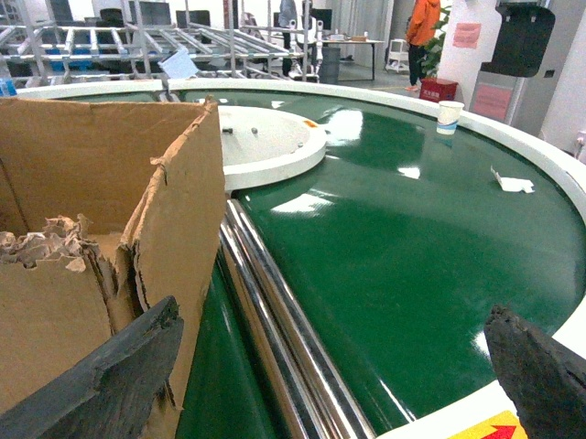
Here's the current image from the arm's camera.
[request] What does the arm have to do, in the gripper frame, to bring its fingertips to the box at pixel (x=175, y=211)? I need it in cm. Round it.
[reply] 10 centimeters left; 5 centimeters down; 15 centimeters forward
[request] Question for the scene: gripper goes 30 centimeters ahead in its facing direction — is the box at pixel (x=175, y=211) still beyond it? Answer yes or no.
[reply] no
